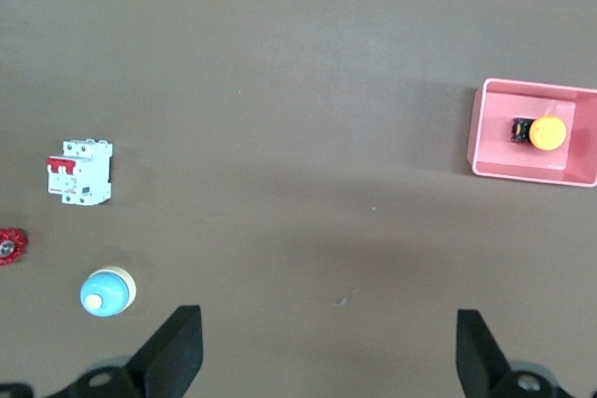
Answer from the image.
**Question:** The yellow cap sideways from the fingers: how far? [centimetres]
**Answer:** Right by 21.5 cm.

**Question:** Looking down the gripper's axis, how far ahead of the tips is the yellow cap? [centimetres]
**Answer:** 31.3 cm.

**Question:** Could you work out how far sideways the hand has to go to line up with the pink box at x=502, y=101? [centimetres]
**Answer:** Right by 19.2 cm.

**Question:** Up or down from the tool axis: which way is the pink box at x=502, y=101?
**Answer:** Up.

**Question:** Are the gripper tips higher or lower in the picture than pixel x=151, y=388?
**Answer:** Higher.

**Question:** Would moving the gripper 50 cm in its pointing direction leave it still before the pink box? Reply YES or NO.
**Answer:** NO.

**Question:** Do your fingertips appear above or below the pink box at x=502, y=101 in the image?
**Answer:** Below.

